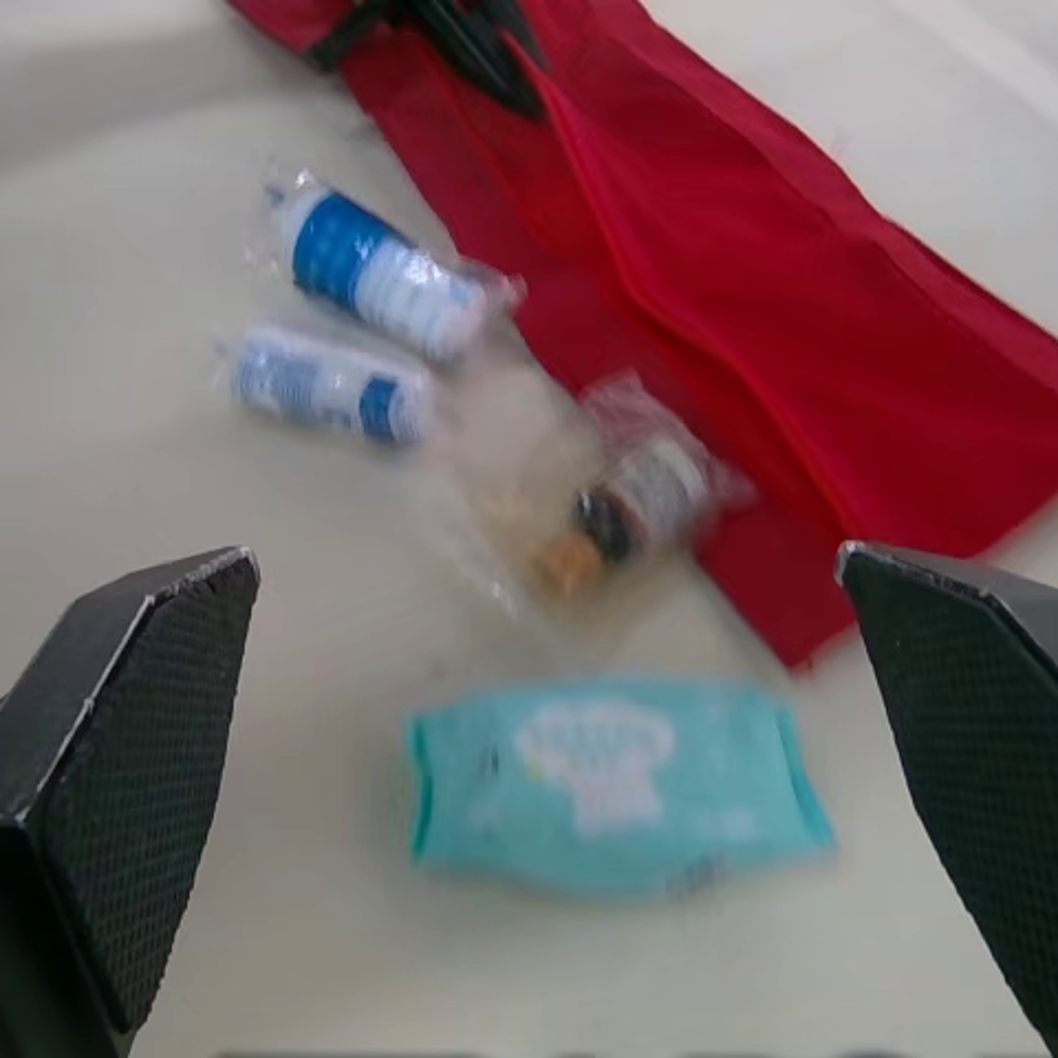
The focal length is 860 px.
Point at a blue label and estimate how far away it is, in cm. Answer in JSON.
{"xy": [338, 236], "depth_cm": 30.3}
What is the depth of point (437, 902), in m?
0.209
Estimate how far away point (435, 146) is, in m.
0.366
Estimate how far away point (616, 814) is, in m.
0.206
